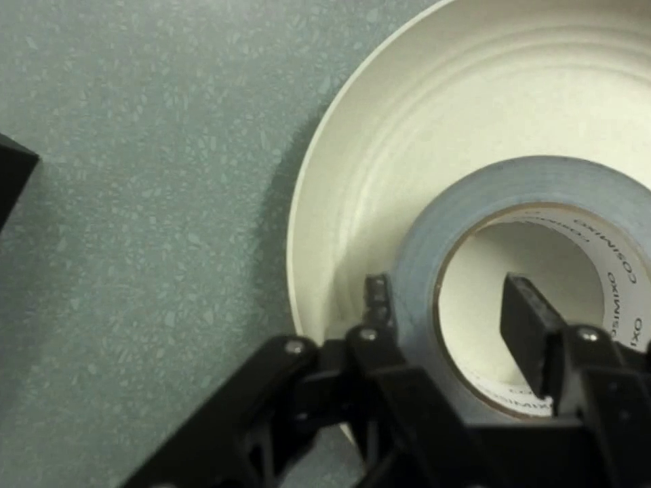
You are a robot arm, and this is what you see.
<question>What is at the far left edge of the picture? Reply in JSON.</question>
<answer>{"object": "corner of a black object"}</answer>
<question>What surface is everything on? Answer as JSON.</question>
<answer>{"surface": "speckled gray-green surface"}</answer>
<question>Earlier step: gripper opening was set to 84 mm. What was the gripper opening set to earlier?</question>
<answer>84 mm</answer>
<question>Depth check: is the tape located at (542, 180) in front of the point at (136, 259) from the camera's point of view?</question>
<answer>Yes</answer>
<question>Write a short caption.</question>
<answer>A robot gripper reaches over a roll of gray tape on a cream-colored plate.</answer>
